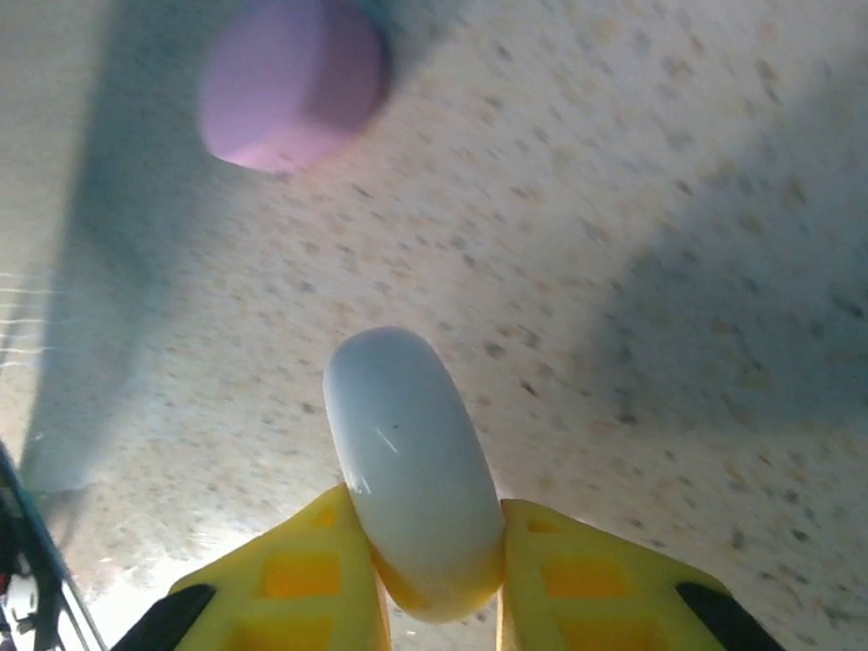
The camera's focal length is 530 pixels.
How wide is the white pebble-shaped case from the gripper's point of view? about 0.020 metres
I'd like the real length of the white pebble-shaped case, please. about 0.045 metres
